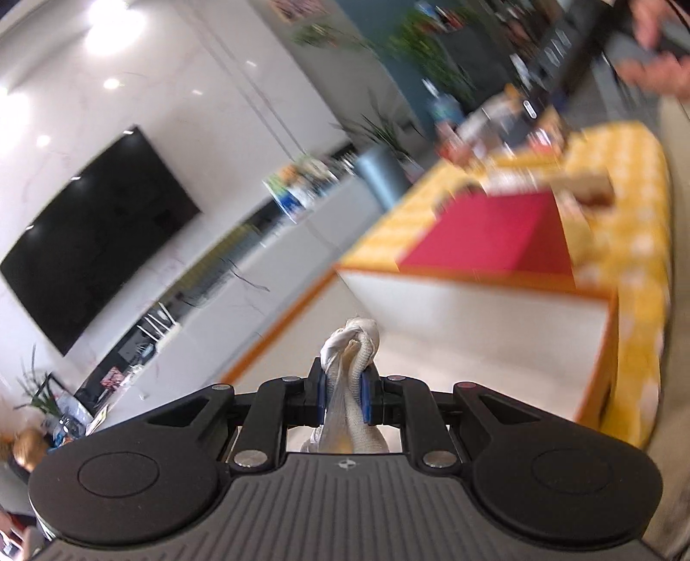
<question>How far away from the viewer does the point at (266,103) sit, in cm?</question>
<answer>It's 179.7 cm away.</answer>
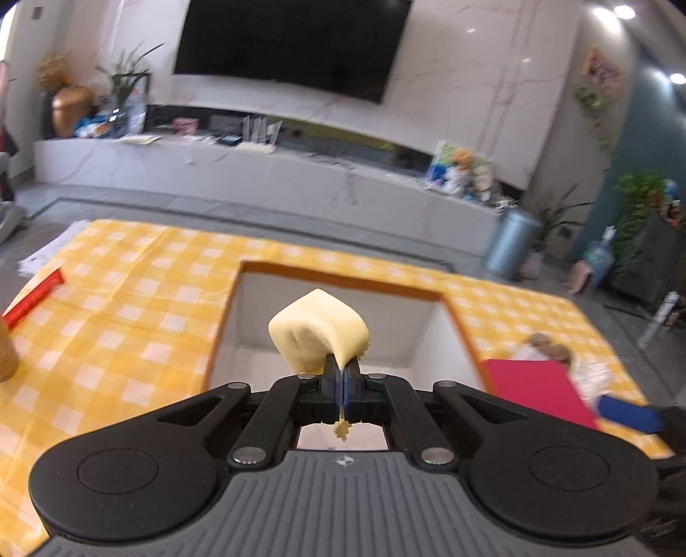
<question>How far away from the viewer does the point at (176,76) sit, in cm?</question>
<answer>It's 131.8 cm away.</answer>
